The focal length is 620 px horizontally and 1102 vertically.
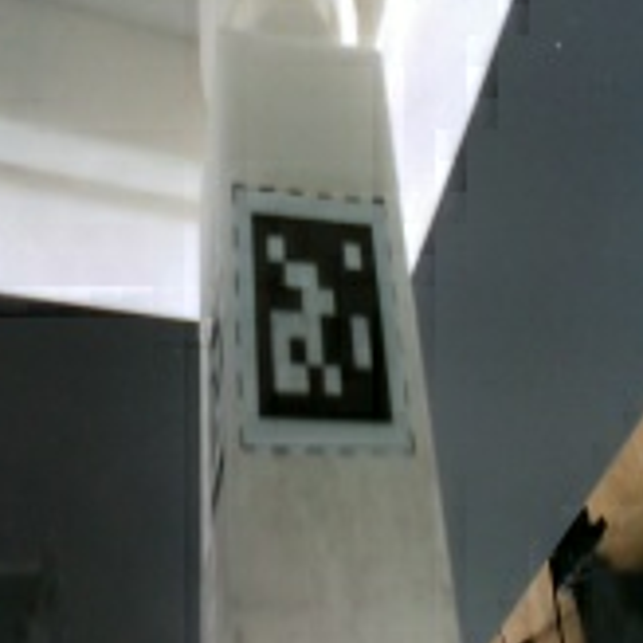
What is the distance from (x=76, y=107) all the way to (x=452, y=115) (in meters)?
0.08

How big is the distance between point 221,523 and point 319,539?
13 millimetres

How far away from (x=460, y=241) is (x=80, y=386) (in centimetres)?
13.2

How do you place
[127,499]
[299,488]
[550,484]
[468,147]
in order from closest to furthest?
[299,488] < [468,147] < [127,499] < [550,484]

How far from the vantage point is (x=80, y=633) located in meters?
0.28

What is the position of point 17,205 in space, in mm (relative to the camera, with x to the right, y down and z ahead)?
(-68, -14, 134)

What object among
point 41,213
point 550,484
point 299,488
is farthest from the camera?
point 550,484

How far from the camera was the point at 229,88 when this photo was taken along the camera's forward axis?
0.10 meters

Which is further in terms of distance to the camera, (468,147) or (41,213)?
(468,147)

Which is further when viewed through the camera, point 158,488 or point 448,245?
point 158,488

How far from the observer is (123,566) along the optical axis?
26.5cm

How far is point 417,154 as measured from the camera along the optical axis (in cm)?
14.7

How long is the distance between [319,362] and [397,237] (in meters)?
0.02

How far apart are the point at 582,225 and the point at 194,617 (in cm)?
19.5

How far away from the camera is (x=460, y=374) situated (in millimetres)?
242

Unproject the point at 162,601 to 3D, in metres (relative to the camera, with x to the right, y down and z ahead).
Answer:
(-0.073, 0.072, 0.284)

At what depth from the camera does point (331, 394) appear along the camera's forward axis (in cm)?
9.1

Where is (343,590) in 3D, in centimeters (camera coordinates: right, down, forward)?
(0.3, 2.0, 8.3)

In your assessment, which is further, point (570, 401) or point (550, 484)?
point (550, 484)

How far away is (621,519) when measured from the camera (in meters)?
1.96

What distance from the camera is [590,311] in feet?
0.78

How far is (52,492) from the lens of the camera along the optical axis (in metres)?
0.23
